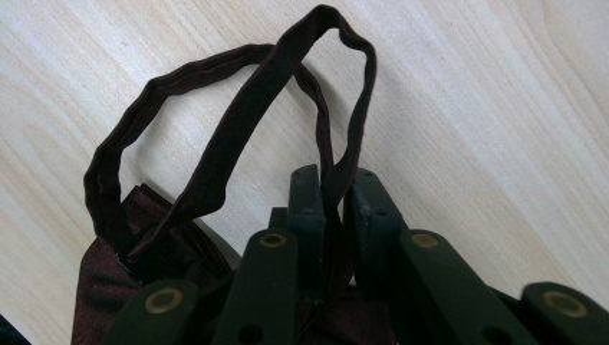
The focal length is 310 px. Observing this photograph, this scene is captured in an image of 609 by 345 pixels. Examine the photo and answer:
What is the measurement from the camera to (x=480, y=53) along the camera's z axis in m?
0.12

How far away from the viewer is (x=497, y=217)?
0.413ft

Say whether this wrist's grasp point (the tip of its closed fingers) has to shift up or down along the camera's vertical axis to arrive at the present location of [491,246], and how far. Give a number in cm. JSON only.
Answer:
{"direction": "down", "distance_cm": 2.4}

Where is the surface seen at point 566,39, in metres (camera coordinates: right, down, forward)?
(0.100, -0.050, 0.118)

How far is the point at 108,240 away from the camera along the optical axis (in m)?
0.10

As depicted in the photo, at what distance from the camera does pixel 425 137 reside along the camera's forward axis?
0.401ft

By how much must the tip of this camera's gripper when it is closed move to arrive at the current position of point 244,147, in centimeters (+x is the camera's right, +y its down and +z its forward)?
(-3.2, -1.6, 1.0)

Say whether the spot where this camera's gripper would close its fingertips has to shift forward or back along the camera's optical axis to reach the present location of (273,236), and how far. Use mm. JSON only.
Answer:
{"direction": "back", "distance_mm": 42}

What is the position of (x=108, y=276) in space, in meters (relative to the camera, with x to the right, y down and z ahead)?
(-0.067, 0.036, 0.106)

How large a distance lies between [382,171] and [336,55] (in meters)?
0.05

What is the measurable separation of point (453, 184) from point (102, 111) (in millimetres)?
141

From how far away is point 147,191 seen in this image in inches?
4.61

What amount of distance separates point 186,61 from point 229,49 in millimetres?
17

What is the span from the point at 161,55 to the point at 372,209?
0.10 meters

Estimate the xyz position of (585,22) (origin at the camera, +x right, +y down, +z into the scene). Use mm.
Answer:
(106, -56, 117)

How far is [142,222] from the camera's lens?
106 mm

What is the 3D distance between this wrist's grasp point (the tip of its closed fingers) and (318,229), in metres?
0.04

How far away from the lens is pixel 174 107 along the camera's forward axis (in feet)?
0.40

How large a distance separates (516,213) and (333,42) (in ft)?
0.33

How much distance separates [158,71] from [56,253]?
8.6cm

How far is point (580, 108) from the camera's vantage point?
0.12 metres

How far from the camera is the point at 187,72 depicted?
0.385 ft
